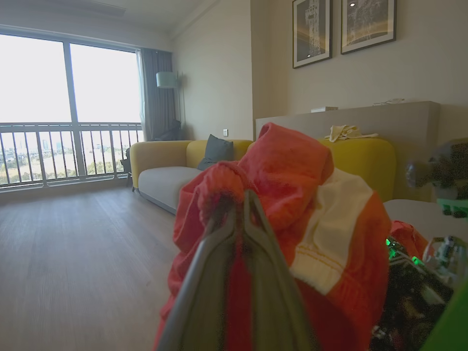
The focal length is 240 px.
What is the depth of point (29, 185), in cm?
265.5
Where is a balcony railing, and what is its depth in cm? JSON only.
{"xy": [35, 152], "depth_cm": 266.4}
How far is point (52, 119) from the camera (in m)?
2.721
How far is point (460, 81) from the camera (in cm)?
127.8
